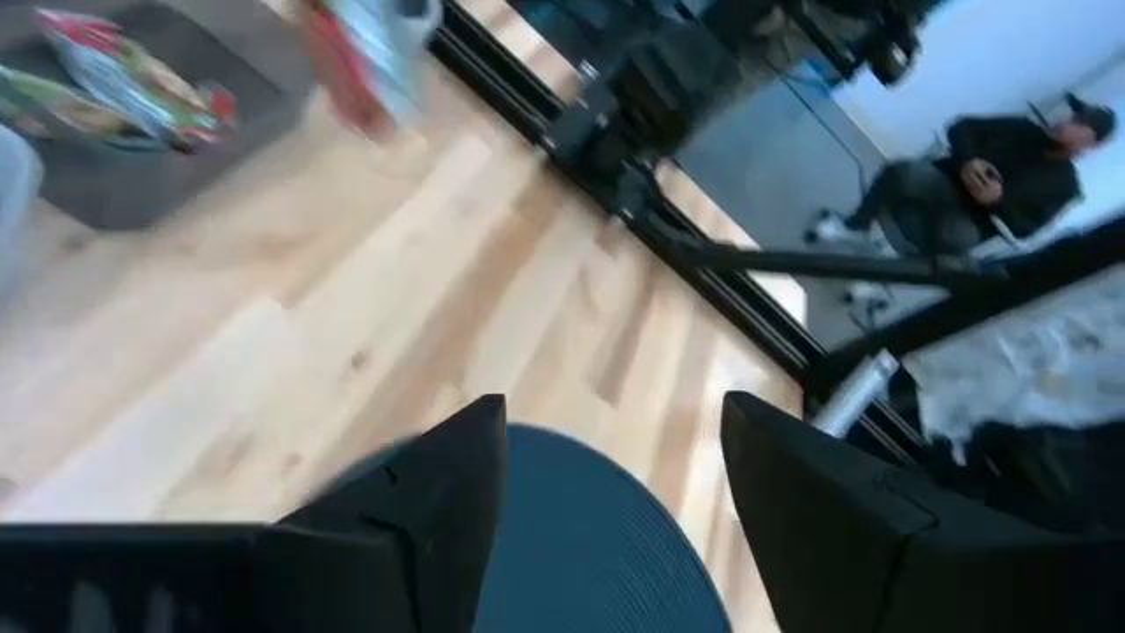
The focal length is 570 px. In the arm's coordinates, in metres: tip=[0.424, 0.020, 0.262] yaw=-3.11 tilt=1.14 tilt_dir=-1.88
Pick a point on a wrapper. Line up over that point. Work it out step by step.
Wrapper: pixel (185, 115)
Where the gripper would land: below the image
Gap right in the image ≈ -0.139 m
Gap up in the image ≈ 0.247 m
Image right, in the arm's axes = (cos(yaw), sin(yaw)) = (cos(-3.11), sin(-3.11)) = (-1.000, -0.032)
Image up, in the arm's axes = (-sin(yaw), cos(yaw)) = (0.032, -1.000)
Move = gap right × image right + gap up × image up = -0.139 × (-1.000, -0.032) + 0.247 × (0.032, -1.000) = (0.147, -0.243) m
New position = tip + move = (0.424, 0.020) + (0.147, -0.243) = (0.571, -0.223) m
Distance to move = √(0.147² + (-0.243)²) = 0.284 m
Lined up to begin with (within 0.02 m)? 0.284 ≥ 0.02, so no
